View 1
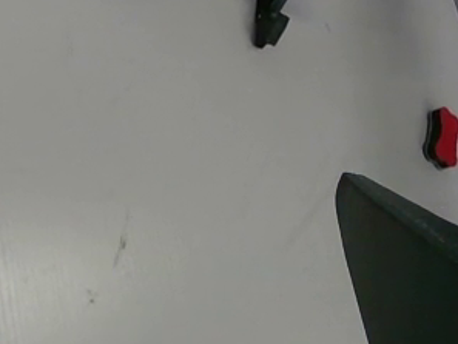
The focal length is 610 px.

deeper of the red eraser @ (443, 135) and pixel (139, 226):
The red eraser @ (443, 135)
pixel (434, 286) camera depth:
0.10m
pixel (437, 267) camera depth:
0.10m
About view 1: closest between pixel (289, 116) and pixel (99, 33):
Pixel (99, 33)
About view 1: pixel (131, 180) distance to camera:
0.47m
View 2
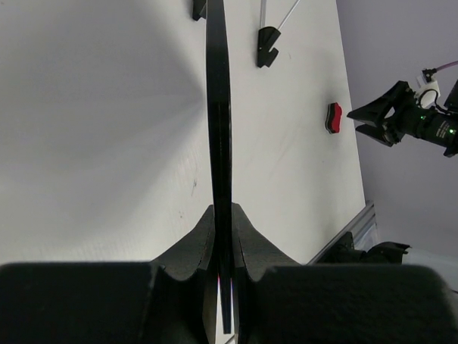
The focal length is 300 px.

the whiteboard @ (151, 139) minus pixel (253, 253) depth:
0.27m
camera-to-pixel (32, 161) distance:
0.26m
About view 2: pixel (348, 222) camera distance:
0.77m
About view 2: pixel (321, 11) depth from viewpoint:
0.71m
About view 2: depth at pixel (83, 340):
0.03m
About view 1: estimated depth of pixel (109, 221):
0.45m
